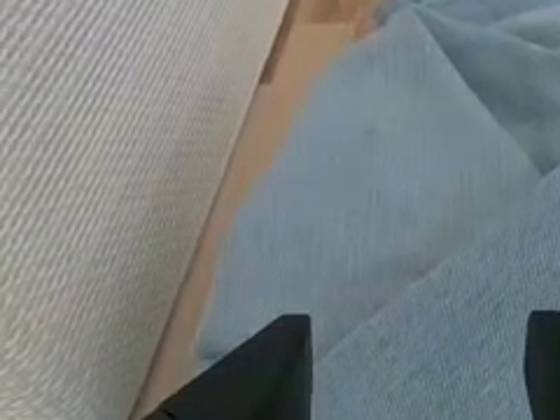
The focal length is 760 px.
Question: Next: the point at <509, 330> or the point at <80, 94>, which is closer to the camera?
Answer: That would be the point at <509, 330>.

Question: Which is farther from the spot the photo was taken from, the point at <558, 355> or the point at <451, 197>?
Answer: The point at <451, 197>, it's more distant.

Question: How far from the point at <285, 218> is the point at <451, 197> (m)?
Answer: Roughly 0.048 metres in a straight line.

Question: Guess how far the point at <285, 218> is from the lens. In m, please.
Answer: Maybe 0.222 metres.

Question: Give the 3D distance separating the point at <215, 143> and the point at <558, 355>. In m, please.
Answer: Straight line: 0.293 metres.

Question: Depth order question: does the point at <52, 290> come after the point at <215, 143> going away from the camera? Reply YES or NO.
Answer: NO.

